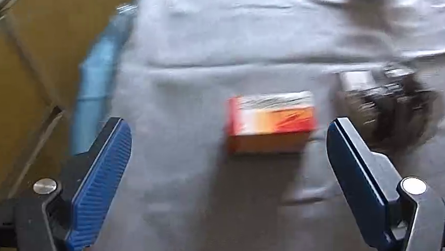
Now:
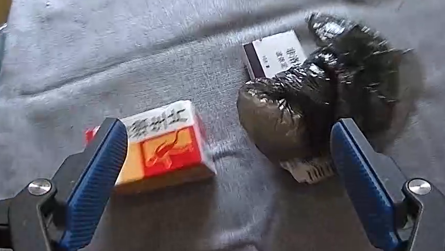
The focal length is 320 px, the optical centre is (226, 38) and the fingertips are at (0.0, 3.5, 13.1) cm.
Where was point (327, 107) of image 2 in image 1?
[391, 113]
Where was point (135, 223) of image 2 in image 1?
[240, 173]
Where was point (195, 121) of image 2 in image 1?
[312, 106]
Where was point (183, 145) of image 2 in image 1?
[305, 117]
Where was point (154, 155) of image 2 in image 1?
[285, 120]
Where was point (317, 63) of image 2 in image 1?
[387, 88]
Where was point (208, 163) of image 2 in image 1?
[306, 140]
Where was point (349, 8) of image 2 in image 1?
[402, 68]
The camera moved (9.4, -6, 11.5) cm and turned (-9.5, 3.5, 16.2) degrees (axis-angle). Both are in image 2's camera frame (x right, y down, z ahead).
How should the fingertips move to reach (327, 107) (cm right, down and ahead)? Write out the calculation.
Same point in image 1: (391, 113)
Lens distortion: large, but it has little effect on this depth
Corrected for the turn = (391, 113) rotated by (9.5, -3.5, -16.2) degrees = (372, 14)
Shift in y = 14 - 107 = -93 px
Pixels from centre = 14 - 38 = -24 px
Depth = (focal length × move down - pixels from centre × move ahead) / shift = (320 × (-6) - (-24) × 11.5) / (-93) = (-1920 - (-276)) / (-93) = -1644 / (-93) = 17.7 cm
Right of the camera ≈ 5.8 cm
Down from the camera ≈ 4.0 cm
From the fingertips = (right, down, depth) - fingertips = (5.8, 4.0, 17.7) - (0.0, 3.5, 13.1) = (5.8, 0.5, 4.6) cm
Would closing now pinch that exact spot? no
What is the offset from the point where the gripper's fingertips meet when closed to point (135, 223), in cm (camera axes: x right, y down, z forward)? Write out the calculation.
Same point in image 1: (240, 173)
Lens distortion: too large to triangulate
Estimated depth ≈ 20.7 cm
Right of the camera ≈ -6.9 cm
Down from the camera ≈ 14.0 cm
From the fingertips = (right, down, depth) - fingertips = (-6.9, 14.0, 20.7) - (0.0, 3.5, 13.1) = (-6.9, 10.5, 7.6) cm
Would closing now pinch that exact spot? no
